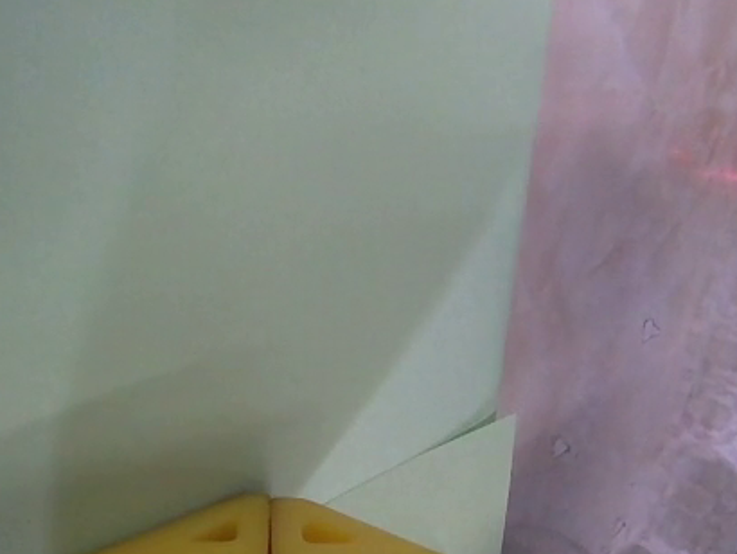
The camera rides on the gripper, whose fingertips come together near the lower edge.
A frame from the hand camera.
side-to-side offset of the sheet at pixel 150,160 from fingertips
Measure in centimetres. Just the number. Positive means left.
1.2
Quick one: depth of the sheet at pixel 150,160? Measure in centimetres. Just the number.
6.9
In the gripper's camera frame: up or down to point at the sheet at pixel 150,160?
up
